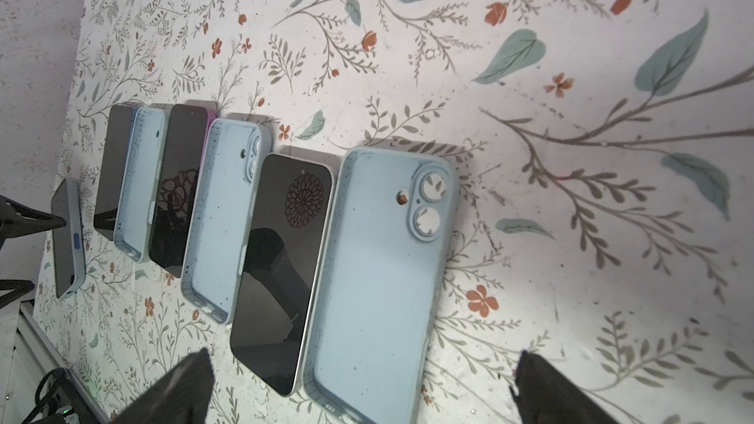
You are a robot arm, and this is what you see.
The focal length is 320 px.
For the phone case near x=383, y=267 to reach the bare phone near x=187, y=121, which depth direction relative to the camera is needed: farther or closer?
Options: closer | farther
farther

Answer left or right: which side of the bare phone is the hand on in the photo?
Options: right | left
right

Would the gripper's fingertips pass the light blue case near x=238, y=141 on a forward move of 9 cm?
Options: Yes | No
No

Going by the image alone, is the bare phone on the right or the left of the phone case near x=383, y=267?
Options: right | left
left

In the photo, is the light blue case near x=238, y=141 further right or further left than the phone case near x=383, y=267?
Options: left | right
left

Relative to where the bare phone is in the frame, is the phone case near x=383, y=267 up or down?
Options: down | up
down

